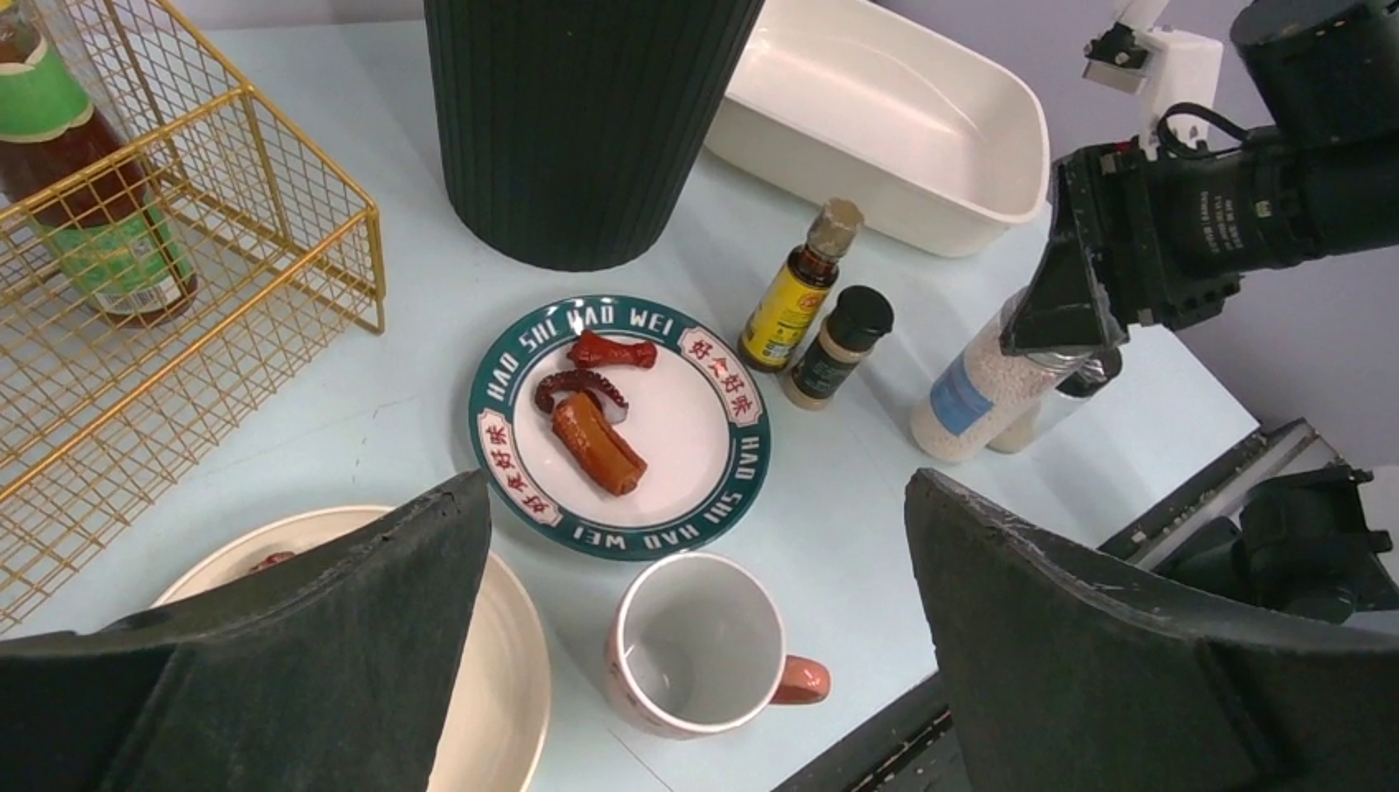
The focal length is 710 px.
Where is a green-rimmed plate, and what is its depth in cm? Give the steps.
Position in the image: (697, 429)
Endpoints: (471, 428), (769, 428)
Apparent size = 769 - 471 = 298 px
True size: about 19.8 cm
Depth = focal length * true size / apparent size = 710 * 19.8 / 298 = 47.2 cm
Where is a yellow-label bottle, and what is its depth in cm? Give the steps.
Position in the image: (784, 314)
Endpoints: (779, 271), (823, 299)
Apparent size = sqrt((823 - 779)^2 + (299 - 271)^2) = 52 px
True size: about 3.5 cm
Depth = focal length * true size / apparent size = 710 * 3.5 / 52 = 47.8 cm
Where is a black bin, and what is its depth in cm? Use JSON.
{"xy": [579, 83], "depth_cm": 40.0}
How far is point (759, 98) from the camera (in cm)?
74.6
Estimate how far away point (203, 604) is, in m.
0.081
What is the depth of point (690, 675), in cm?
40.4
